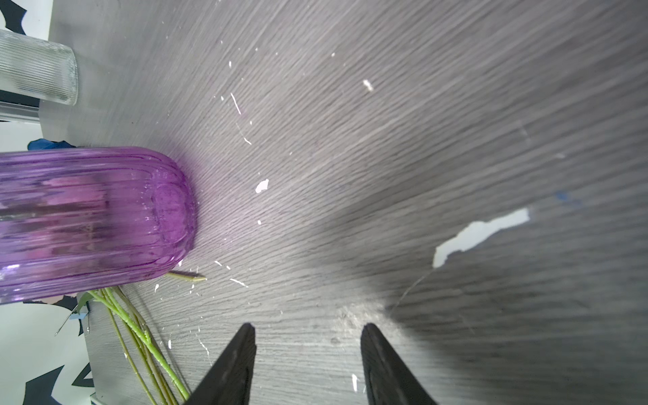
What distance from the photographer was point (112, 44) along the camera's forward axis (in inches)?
10.79

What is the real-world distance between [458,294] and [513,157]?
0.163 ft

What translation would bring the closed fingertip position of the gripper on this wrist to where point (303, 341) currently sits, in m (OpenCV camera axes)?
(-0.003, 0.027, 0.042)

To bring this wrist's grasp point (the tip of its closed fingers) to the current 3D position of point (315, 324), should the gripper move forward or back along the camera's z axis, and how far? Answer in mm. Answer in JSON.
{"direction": "forward", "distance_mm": 36}

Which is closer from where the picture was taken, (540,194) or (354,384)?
(540,194)

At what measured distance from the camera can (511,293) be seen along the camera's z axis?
7.8 cm

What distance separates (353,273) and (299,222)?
40 millimetres

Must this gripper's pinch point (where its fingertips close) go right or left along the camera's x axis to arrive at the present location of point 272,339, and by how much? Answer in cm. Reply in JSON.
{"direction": "left", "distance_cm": 2.5}

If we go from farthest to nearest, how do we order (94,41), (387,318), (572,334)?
1. (94,41)
2. (387,318)
3. (572,334)

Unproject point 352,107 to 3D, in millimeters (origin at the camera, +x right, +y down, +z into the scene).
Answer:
(19, -42, 106)

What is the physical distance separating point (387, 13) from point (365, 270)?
10.5 centimetres

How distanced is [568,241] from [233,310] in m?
0.187

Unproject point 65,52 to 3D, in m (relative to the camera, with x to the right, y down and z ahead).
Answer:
(-0.396, -0.231, 0.368)

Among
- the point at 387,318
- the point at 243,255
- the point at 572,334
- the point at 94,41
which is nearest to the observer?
the point at 572,334

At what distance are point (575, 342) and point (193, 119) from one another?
0.236 meters

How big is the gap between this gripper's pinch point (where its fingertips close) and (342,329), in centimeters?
3.3

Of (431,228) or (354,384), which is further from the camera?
(354,384)

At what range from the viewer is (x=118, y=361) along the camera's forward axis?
390 mm

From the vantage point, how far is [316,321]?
0.129 meters

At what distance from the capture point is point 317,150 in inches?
4.70

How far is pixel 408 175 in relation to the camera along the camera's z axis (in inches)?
3.70

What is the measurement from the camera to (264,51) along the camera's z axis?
0.441 ft

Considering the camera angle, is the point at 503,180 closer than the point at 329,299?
Yes

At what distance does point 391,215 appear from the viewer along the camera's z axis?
10.0cm

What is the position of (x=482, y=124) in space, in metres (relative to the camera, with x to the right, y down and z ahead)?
(0.060, -0.026, 0.079)

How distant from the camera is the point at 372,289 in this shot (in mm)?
108

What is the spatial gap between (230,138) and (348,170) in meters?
0.095
